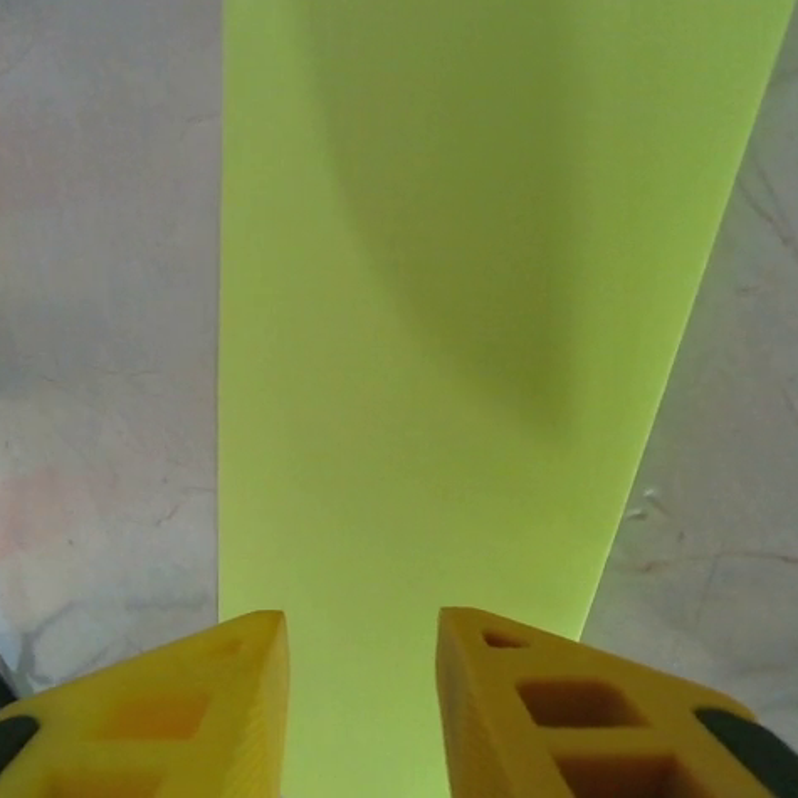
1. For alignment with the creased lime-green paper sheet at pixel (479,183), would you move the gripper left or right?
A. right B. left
A
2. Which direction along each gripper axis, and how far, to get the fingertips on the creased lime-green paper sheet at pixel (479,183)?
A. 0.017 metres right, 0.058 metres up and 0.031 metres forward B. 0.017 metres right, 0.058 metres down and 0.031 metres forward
A
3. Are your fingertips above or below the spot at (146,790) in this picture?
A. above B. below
A
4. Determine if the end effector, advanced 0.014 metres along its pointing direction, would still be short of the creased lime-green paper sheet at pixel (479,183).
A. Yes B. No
A
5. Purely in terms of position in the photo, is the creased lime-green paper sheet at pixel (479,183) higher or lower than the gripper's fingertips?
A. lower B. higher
B
